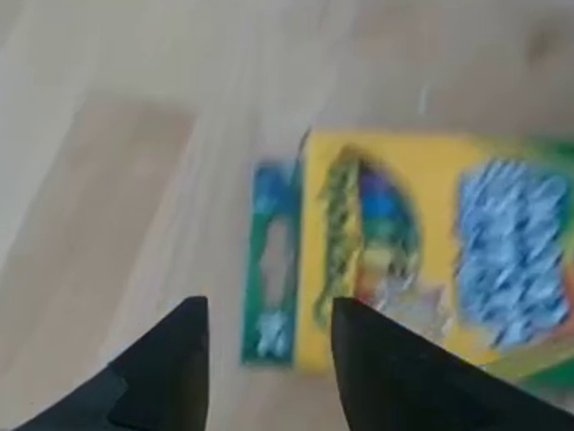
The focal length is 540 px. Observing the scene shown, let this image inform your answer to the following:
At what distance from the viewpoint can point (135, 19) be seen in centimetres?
22.1

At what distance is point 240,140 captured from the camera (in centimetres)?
20.0

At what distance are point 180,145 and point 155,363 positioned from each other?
137mm

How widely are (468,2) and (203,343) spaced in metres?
0.183

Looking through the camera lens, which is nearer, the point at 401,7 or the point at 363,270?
the point at 363,270

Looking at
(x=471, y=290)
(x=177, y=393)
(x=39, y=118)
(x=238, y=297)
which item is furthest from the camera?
(x=39, y=118)

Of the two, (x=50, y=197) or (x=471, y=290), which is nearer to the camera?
(x=471, y=290)

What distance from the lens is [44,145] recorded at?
202 mm

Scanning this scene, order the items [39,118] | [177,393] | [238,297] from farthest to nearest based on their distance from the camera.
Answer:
[39,118] → [238,297] → [177,393]

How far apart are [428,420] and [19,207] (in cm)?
17.5

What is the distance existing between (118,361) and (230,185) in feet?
0.407

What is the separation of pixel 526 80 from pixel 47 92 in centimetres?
18.3

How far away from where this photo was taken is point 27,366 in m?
0.173

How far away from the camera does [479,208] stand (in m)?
0.159

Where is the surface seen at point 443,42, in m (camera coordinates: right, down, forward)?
(0.058, -0.065, 0.212)

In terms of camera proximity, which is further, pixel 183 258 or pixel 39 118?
pixel 39 118

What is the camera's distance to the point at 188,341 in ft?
0.269

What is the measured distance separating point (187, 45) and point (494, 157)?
0.407ft

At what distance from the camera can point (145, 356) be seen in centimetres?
7.6

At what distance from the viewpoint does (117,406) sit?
61mm

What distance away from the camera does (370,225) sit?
159 millimetres

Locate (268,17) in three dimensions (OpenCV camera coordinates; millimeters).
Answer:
(-8, -79, 219)

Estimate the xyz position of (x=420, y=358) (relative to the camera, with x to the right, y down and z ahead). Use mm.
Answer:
(19, 21, 80)
